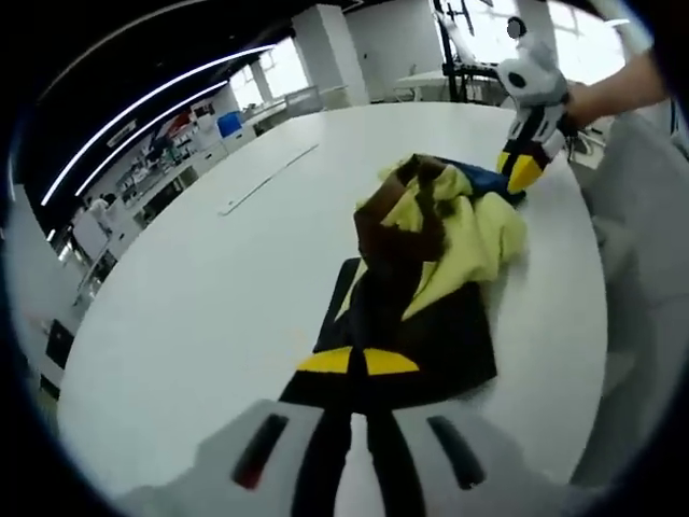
Operator: What distance separates the spot at [321, 106] from the camera? In m, please. Roughly is fine.
Robot: Approx. 2.34 m.
Operator: How far do you reckon the spot at [222, 105] is from the white table at [194, 291]? In m, please. Roughly is fine.
Robot: Approx. 7.71 m.
Operator: Report the depth value at the pale strip at [267, 179]. In m, please. Roughly is fine.
Robot: Approx. 0.46 m.
Operator: What's the camera's distance to the garment at [431, 253]? In m, please. Roughly is fine.
Robot: Approx. 0.15 m.
Operator: How far is the white table at [194, 291] from me, looking through this camera? In m, please. Roughly is fine.
Robot: Approx. 0.26 m.
Operator: So how far away from us is the spot at [395, 64] in this picture? In m, please. Roughly is fine.
Robot: Approx. 3.62 m.
Operator: What is the depth value of the spot at [219, 284]? In m, please. Roughly is fine.
Robot: Approx. 0.25 m.
